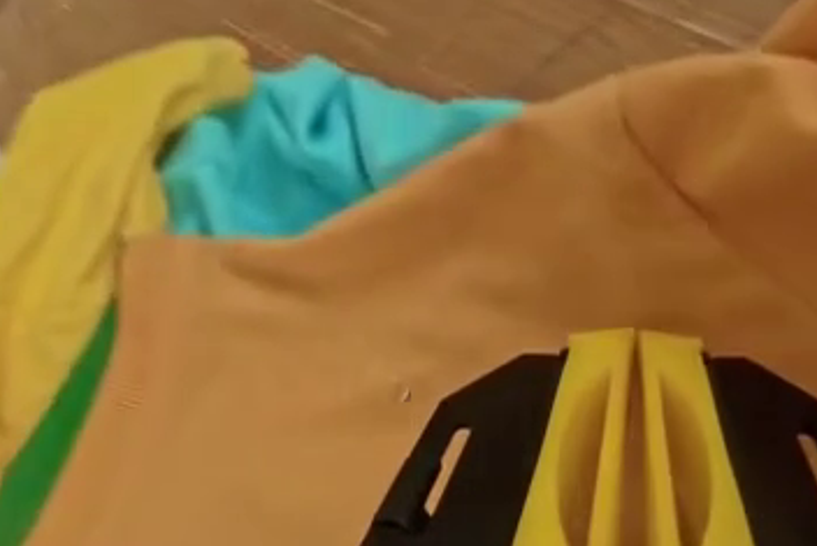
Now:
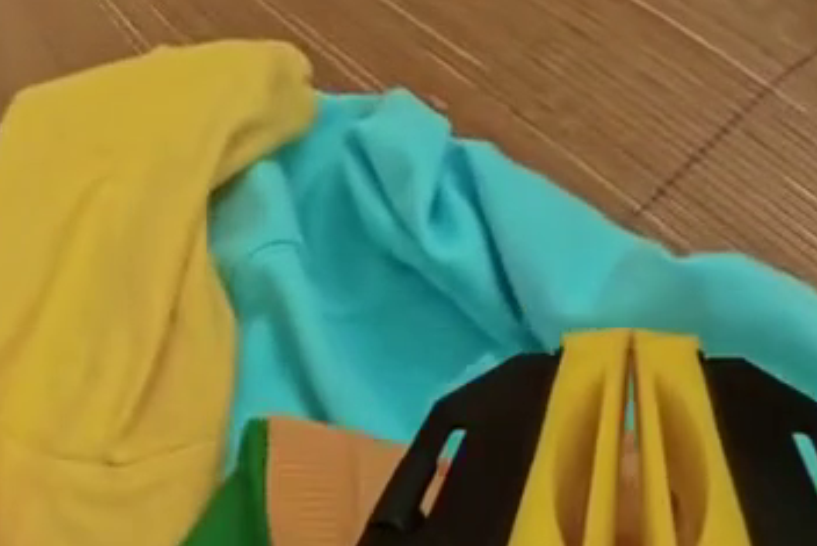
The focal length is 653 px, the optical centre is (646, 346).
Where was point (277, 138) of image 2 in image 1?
[214, 100]
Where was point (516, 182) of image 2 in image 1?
[381, 95]
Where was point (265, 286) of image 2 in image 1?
[191, 191]
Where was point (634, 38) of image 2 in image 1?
out of view
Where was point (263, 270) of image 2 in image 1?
[190, 180]
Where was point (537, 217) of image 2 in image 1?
[384, 112]
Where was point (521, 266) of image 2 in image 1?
[364, 144]
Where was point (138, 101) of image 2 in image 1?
[119, 92]
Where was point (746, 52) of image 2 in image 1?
out of view
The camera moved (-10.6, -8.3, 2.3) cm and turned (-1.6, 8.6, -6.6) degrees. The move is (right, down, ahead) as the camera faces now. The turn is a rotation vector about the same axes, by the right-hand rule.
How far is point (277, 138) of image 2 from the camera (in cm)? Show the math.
Match in image 1: (214, 100)
Lens distortion: too large to triangulate
Estimated depth ≈ 22.5 cm
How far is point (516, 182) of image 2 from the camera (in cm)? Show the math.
Match in image 1: (381, 95)
Lens distortion: too large to triangulate
Estimated depth ≈ 23.8 cm
